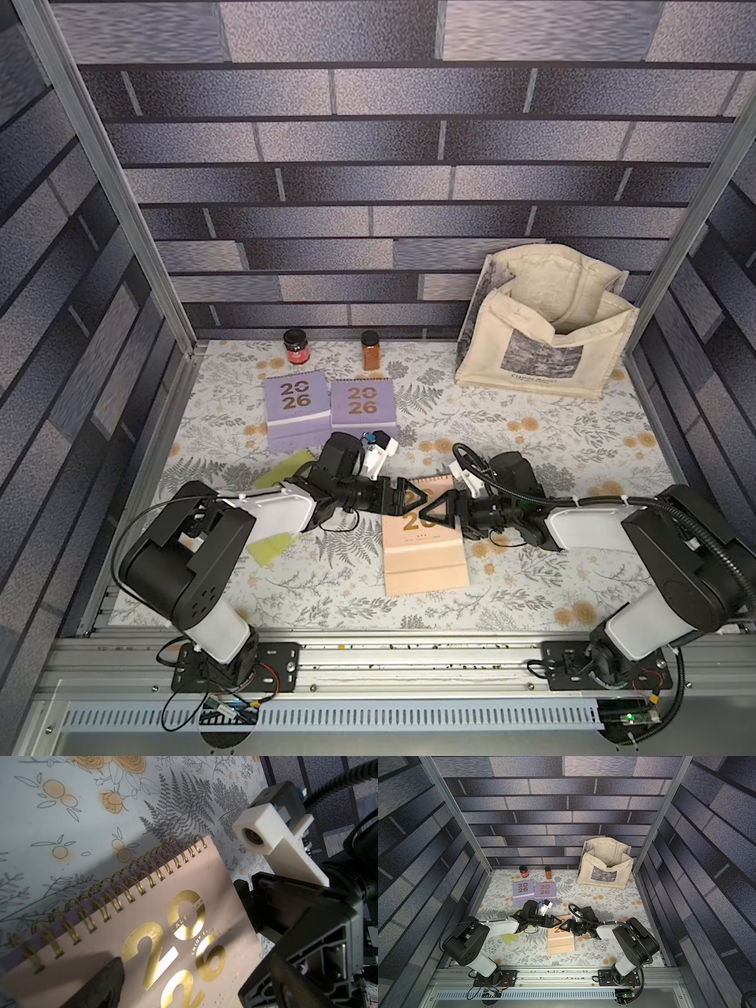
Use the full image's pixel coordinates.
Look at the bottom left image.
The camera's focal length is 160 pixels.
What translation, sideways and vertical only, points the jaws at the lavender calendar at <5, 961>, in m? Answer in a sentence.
The alignment correction needed for the lavender calendar at <5, 961> in the end effector's frame is 0.087 m to the left and 0.020 m up.
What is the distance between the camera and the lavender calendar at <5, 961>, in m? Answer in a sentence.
From where the picture was taken, the lavender calendar at <5, 961> is about 0.074 m away.
